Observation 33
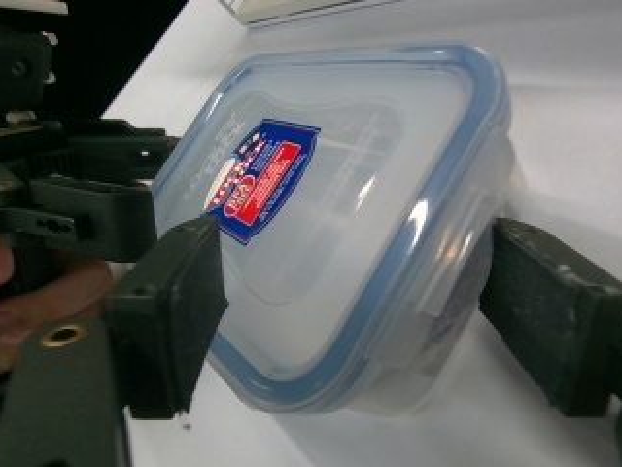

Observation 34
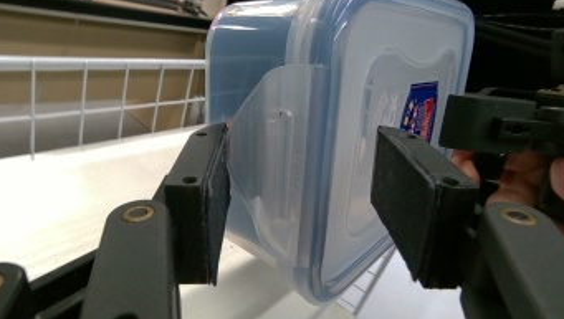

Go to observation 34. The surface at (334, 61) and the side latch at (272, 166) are 3.3 cm apart.
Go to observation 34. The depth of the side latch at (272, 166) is 10.3 cm.
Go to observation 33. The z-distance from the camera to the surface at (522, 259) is 7.8 cm.
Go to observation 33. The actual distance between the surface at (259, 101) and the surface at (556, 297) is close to 11.2 cm.
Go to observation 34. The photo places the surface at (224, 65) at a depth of 11.3 cm.
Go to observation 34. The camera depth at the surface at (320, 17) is 8.9 cm.
